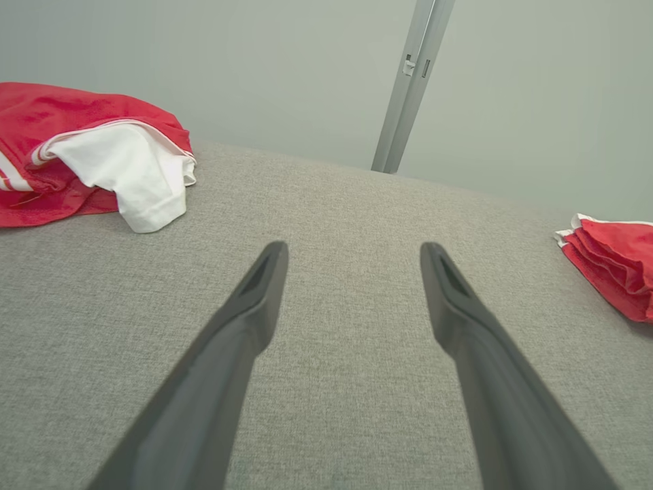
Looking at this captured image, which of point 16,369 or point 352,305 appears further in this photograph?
point 352,305

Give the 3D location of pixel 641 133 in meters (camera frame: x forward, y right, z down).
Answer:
(0.729, 0.763, -0.271)

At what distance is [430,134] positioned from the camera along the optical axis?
2.465 feet

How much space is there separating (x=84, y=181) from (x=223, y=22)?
521mm

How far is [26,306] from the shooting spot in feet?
0.657

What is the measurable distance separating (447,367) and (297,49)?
64.8 cm

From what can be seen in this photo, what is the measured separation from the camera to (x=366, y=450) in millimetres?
175

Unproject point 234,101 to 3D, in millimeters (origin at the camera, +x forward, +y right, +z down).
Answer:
(701, -196, -306)

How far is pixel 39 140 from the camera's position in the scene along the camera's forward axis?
0.907ft

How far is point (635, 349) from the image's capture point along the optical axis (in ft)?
0.852

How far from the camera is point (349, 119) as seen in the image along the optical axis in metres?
0.721

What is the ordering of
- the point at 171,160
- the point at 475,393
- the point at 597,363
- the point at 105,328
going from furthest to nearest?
the point at 171,160 > the point at 597,363 > the point at 105,328 > the point at 475,393

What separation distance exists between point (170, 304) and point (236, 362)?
0.551 ft

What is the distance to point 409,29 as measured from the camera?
0.616m

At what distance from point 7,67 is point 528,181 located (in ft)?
3.951

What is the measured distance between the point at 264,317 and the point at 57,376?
16.3 cm

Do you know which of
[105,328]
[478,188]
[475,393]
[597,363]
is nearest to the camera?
[475,393]

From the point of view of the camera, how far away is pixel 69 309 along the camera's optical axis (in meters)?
0.204

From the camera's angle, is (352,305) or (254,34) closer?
(352,305)

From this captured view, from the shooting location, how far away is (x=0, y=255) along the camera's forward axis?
0.740 feet

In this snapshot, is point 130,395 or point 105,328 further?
point 105,328

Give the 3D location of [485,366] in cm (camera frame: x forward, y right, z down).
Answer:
(6.6, 3.2, 2.5)

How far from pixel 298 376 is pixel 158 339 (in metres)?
0.085
